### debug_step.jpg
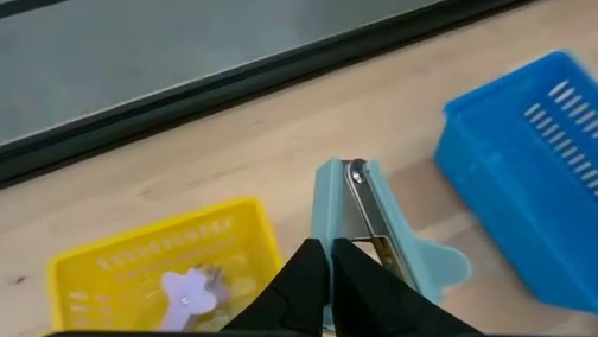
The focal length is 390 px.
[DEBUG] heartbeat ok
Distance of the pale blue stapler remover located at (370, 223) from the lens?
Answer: It's about 10.8 cm away.
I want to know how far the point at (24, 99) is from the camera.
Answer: The depth is 92.0 cm.
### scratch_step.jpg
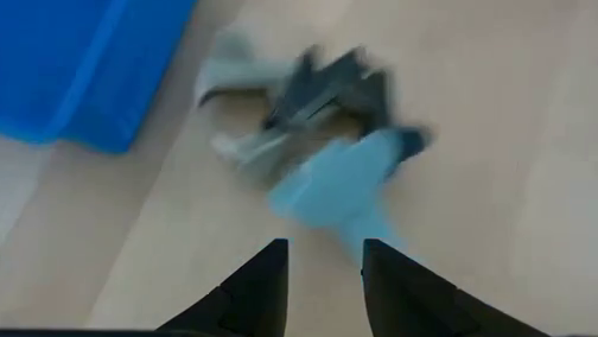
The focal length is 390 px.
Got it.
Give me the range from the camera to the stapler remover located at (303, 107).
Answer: Roughly 13.2 cm from the viewpoint.
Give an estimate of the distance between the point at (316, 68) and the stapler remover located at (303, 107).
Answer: It's about 1.7 cm.
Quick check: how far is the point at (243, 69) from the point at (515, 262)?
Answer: Close to 12.6 cm.
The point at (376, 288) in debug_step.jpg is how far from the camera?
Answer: Estimated at 7.3 cm.
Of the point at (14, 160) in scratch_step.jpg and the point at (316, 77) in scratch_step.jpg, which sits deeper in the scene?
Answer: The more distant is the point at (14, 160) in scratch_step.jpg.
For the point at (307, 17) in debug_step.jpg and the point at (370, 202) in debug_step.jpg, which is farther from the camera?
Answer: It would be the point at (307, 17) in debug_step.jpg.
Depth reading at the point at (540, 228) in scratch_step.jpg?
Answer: About 14.8 cm.
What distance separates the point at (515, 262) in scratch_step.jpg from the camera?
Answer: Around 14.4 cm.
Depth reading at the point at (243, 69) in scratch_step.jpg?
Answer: Roughly 14.7 cm.
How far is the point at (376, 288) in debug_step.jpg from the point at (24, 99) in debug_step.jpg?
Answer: About 110.6 cm.
